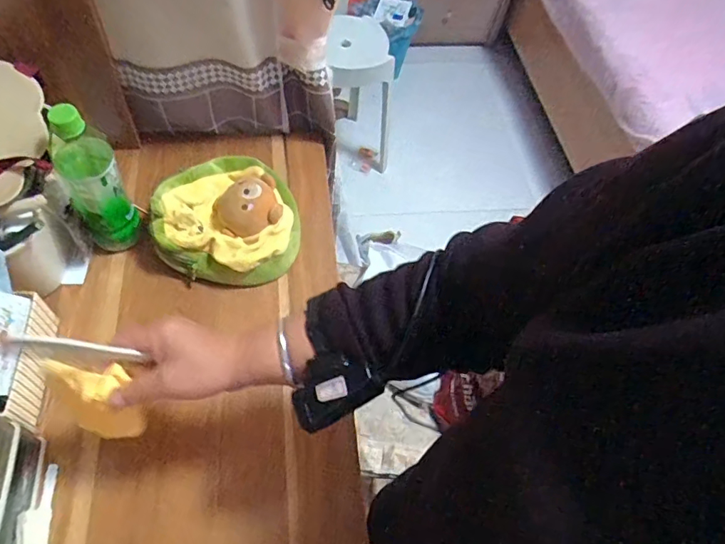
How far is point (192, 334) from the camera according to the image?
0.41 m

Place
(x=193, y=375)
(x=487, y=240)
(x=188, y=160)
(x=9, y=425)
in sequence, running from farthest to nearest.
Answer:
(x=188, y=160) > (x=9, y=425) > (x=193, y=375) > (x=487, y=240)

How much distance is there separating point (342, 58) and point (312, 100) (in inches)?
29.39

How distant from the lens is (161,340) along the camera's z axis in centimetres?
39.9

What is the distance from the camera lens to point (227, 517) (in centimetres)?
49.3

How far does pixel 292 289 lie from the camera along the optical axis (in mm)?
640

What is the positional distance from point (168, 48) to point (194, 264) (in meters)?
0.28

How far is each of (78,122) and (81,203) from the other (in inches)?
4.06

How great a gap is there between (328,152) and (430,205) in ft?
3.18

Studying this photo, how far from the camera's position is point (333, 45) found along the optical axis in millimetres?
1362

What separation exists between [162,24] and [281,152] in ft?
0.83

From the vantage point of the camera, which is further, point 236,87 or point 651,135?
point 651,135

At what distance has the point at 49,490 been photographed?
48.2 cm

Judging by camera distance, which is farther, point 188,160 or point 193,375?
point 188,160

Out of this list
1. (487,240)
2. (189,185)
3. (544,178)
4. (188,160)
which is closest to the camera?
(487,240)

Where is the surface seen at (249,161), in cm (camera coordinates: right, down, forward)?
(-16.3, -15.9, 70.9)

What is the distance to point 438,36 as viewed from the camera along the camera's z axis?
7.008ft

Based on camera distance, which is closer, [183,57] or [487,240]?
[487,240]

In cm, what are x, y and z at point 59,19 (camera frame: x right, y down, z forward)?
(-35.8, -29.8, 56.4)

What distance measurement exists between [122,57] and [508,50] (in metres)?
1.48

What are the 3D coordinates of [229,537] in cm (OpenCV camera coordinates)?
(-13.5, 26.7, 48.8)

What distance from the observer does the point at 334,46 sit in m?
1.37

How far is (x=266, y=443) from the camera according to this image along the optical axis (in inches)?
21.09
